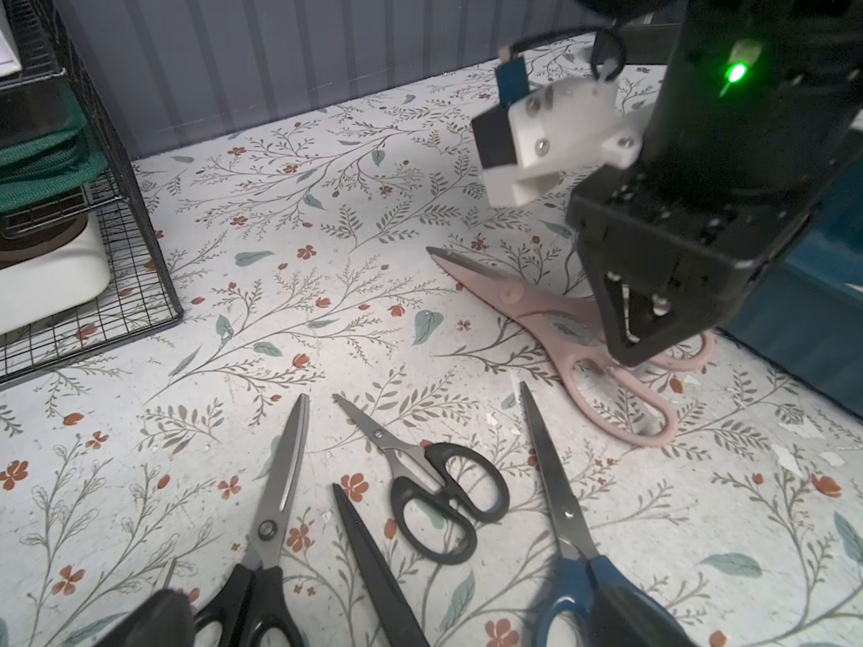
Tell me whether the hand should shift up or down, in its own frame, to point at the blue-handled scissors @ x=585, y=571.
down
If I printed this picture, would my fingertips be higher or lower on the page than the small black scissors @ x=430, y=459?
lower
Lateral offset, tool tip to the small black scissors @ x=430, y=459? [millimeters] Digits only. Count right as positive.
+25
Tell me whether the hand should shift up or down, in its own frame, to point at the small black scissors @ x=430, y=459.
down
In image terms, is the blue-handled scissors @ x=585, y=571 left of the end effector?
nope
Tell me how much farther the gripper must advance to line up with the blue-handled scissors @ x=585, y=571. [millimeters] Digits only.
72
